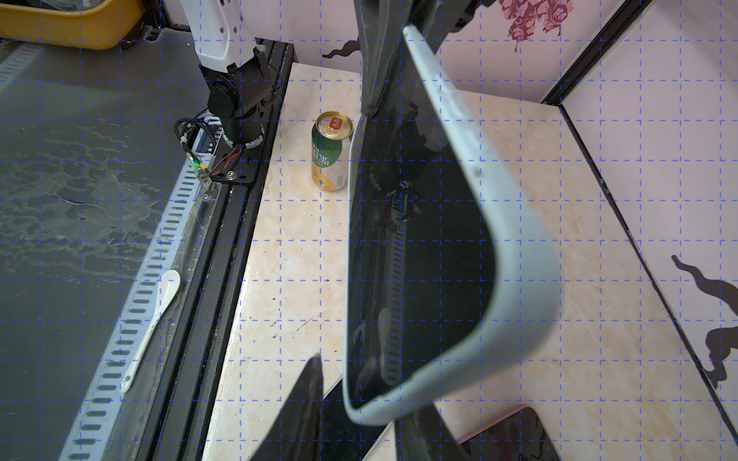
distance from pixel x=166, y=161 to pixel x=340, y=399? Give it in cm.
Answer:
43.0 cm
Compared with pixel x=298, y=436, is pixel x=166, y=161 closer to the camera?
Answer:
No
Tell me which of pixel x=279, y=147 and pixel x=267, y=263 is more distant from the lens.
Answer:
Pixel x=279, y=147
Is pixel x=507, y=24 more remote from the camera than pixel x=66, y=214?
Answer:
Yes
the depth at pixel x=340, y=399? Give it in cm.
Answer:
32.1 cm
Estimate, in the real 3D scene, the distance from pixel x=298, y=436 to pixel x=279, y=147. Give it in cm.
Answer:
48.1 cm
